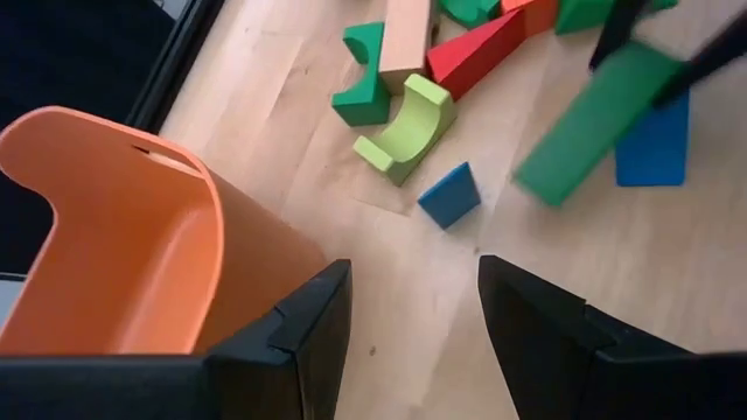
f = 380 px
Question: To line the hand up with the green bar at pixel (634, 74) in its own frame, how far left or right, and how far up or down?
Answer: 93 mm right and 57 mm up

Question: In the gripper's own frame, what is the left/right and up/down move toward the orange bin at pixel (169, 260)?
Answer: 171 mm left and 78 mm down

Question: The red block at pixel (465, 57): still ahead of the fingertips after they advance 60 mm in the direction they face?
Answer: yes

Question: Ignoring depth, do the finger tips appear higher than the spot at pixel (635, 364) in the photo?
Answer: yes

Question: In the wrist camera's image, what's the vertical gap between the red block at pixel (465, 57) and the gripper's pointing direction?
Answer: 66 mm up

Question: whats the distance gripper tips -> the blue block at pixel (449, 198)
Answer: 92 mm

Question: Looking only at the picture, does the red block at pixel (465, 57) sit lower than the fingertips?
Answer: no

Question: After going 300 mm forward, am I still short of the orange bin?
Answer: no

